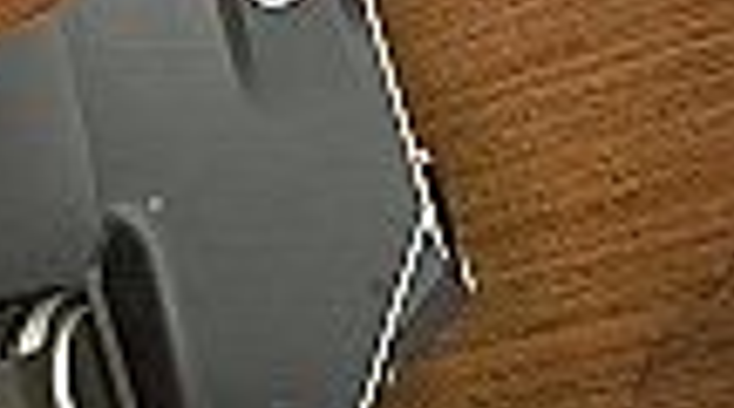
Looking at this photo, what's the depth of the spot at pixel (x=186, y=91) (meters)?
roughly 0.440 m
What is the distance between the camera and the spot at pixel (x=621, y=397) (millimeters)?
roughly 648 mm
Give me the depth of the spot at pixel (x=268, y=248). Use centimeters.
roughly 41.5 cm
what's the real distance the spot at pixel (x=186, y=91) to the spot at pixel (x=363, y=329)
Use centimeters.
roughly 21.2 cm
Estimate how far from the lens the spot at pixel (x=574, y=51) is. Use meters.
roughly 0.633 m
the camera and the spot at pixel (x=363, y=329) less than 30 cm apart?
no
